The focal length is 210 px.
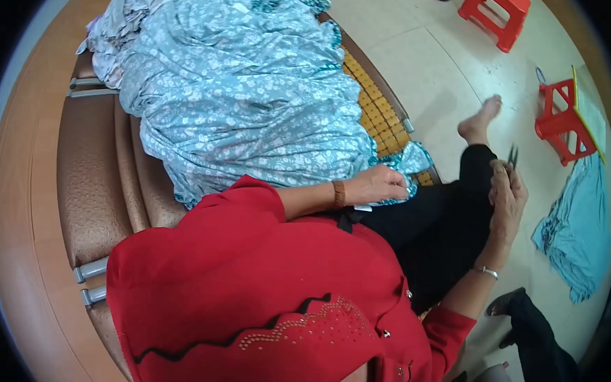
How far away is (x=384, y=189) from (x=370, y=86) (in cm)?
30.0

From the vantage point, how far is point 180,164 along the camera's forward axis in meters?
0.303

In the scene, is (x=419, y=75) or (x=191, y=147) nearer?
(x=191, y=147)

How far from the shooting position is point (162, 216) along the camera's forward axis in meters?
0.421

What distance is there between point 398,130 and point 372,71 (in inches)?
6.73

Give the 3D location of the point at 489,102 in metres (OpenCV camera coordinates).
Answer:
(0.532, -0.262, 0.404)

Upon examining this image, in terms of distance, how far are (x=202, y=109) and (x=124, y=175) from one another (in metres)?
0.311

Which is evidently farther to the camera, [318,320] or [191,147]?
[191,147]

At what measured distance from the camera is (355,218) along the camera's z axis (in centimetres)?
34.6

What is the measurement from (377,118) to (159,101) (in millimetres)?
453

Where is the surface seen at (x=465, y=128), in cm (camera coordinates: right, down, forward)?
(45.9, -18.2, 46.5)

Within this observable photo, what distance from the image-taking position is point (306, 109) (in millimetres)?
327

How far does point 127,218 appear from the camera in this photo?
357 mm

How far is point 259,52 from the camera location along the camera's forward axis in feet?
0.935

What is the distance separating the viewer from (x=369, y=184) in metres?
0.308

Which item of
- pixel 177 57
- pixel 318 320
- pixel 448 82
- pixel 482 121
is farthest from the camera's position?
pixel 448 82

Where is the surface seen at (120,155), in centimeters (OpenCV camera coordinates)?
(-46.9, -9.4, 38.1)

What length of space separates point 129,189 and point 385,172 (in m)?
0.550

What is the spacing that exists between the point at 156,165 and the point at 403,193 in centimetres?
58.2

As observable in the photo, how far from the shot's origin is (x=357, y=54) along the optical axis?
0.468m

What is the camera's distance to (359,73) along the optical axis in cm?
46.7

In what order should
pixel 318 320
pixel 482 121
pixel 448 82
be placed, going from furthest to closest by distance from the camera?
pixel 448 82, pixel 482 121, pixel 318 320
